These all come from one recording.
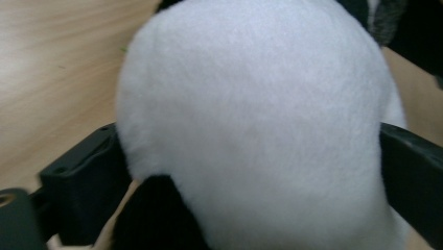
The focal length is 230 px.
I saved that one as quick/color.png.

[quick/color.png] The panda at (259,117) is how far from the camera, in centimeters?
about 6.3 centimeters
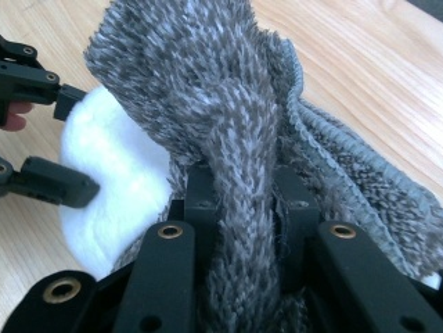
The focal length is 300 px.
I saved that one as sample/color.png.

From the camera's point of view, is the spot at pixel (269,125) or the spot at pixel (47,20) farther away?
the spot at pixel (47,20)
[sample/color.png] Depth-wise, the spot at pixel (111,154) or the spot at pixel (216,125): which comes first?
the spot at pixel (216,125)
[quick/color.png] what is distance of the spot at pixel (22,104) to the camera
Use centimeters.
about 13.2 centimeters
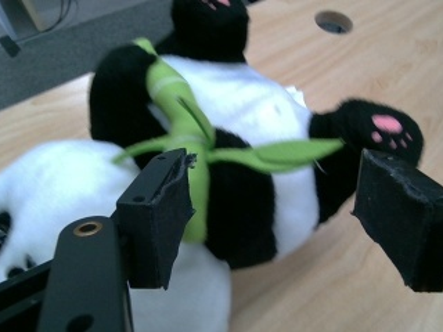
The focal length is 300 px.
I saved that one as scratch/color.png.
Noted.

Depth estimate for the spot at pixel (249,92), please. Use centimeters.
about 16.8 centimeters
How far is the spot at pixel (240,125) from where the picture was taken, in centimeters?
about 15.7 centimeters
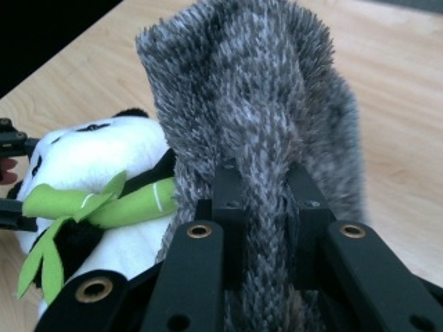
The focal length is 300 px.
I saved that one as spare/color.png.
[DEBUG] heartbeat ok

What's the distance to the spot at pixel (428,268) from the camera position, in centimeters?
about 19.4 centimeters
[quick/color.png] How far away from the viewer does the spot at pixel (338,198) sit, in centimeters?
about 6.2 centimeters
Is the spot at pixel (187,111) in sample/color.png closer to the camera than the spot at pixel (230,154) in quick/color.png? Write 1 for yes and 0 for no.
0
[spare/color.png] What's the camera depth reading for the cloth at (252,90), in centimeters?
about 9.1 centimeters
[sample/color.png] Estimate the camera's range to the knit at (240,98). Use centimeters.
about 8.6 centimeters
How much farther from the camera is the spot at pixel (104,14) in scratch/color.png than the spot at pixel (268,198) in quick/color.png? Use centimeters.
134.5 centimeters
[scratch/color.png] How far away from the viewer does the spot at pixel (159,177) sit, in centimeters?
about 8.0 centimeters
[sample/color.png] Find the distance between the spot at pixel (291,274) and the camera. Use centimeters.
about 7.9 centimeters
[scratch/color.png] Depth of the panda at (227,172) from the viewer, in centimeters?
about 13.4 centimeters
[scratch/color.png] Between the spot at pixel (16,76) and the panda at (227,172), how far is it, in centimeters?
about 134.7 centimeters
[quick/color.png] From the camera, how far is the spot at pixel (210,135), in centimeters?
about 6.4 centimeters
